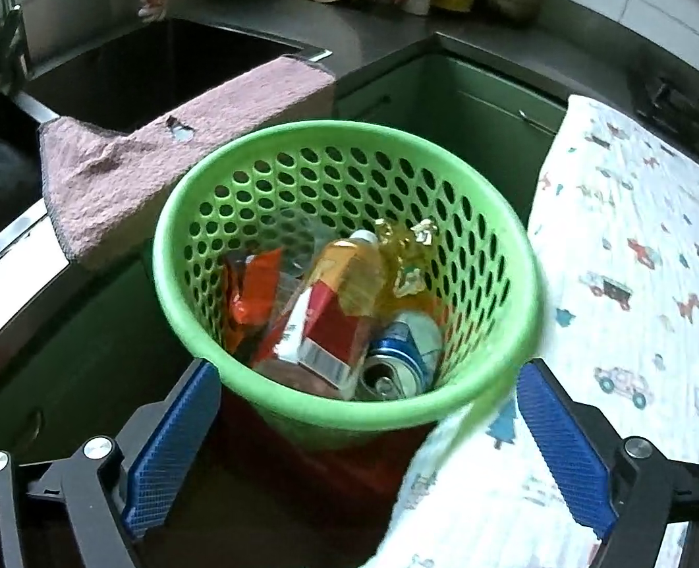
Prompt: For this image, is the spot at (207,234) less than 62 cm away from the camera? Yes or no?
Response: Yes.

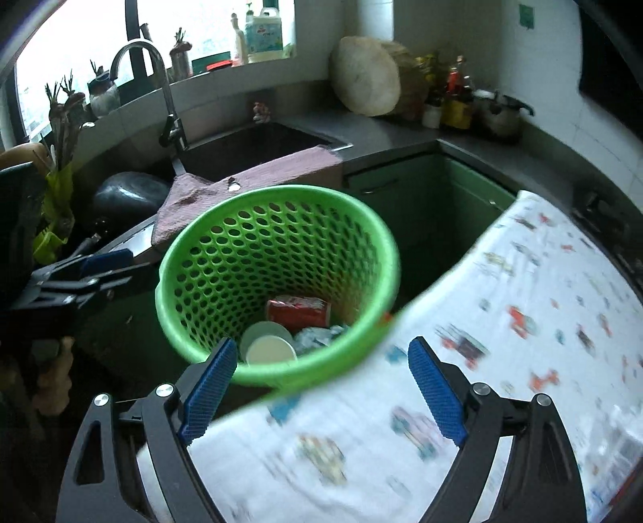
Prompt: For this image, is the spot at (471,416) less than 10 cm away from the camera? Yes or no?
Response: Yes.

